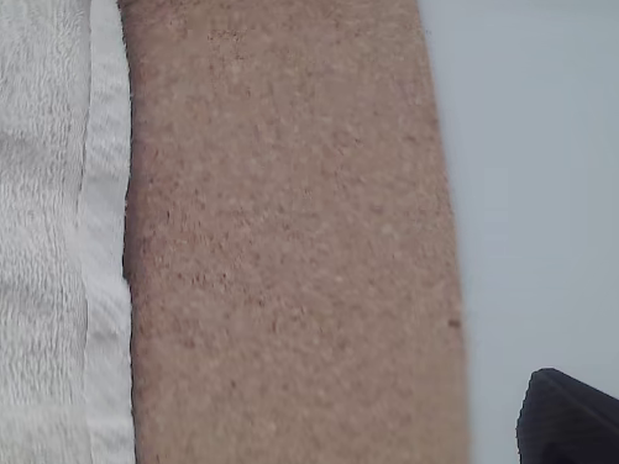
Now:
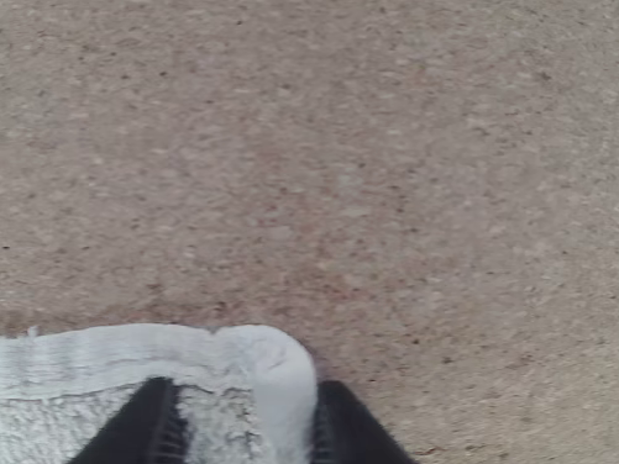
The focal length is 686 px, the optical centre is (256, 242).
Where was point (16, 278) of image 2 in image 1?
out of view
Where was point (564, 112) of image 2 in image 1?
out of view
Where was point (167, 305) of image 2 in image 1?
out of view
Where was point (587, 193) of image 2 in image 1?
out of view
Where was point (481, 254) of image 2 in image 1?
out of view
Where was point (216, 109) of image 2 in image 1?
out of view
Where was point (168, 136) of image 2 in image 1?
out of view
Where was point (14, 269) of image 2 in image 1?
out of view
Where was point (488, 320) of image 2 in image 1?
out of view
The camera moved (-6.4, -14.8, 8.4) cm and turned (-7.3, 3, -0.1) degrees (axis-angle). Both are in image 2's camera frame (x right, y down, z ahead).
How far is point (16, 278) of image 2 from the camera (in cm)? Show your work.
Same point in image 1: out of view, so can't triangulate
Estimated depth ≈ 10.4 cm
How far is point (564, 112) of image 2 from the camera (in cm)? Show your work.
Same point in image 1: out of view, so can't triangulate
Estimated depth ≈ 10.0 cm
